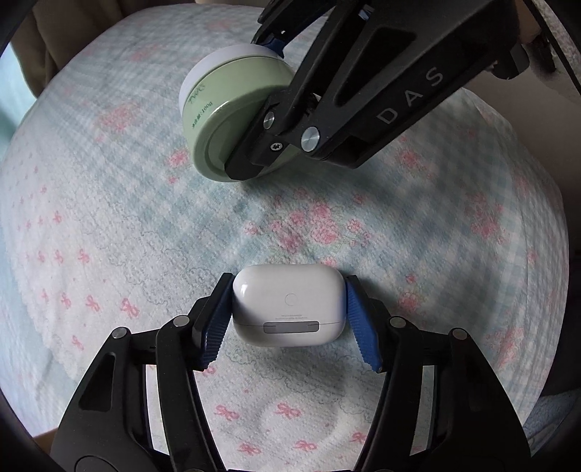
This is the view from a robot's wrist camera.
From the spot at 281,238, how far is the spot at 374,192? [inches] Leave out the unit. 2.6
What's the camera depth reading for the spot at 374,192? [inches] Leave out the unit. 5.3
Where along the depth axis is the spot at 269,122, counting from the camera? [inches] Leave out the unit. 3.0
